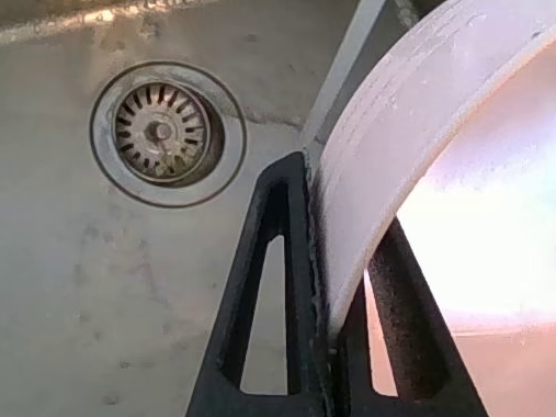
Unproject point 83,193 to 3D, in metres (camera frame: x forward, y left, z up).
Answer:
(0.503, 0.139, 0.011)

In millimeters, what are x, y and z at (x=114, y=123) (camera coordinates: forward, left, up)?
(523, 121, 63)

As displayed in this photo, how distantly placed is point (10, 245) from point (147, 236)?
0.309 feet

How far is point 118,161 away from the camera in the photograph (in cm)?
51.7

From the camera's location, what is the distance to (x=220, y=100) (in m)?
0.549

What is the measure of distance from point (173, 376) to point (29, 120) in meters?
0.211

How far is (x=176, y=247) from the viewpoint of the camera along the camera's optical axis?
1.671 feet

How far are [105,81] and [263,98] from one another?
122mm

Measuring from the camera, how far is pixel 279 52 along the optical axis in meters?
0.572

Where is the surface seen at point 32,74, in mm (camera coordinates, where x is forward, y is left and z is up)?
(516, 181, 99)

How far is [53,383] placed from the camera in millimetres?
461

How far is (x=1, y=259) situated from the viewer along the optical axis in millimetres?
475

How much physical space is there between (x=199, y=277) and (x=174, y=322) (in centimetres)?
3.7

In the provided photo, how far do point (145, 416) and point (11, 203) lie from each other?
0.173m

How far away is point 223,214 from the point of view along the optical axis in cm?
52.5

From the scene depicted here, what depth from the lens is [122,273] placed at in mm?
494

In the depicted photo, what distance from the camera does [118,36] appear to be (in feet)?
1.774

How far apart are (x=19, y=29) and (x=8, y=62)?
0.027 metres
